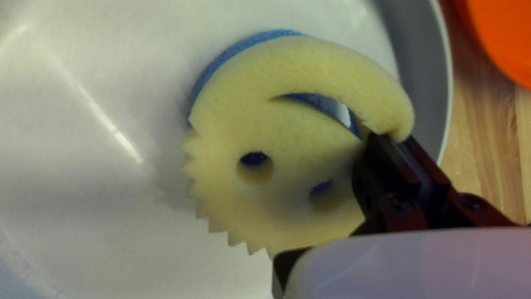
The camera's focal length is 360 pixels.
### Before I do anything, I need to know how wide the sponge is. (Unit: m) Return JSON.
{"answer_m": 0.073}

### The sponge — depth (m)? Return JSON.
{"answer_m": 0.139}

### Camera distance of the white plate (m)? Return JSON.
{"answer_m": 0.177}

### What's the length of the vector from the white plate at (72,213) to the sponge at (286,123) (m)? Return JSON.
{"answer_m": 0.116}

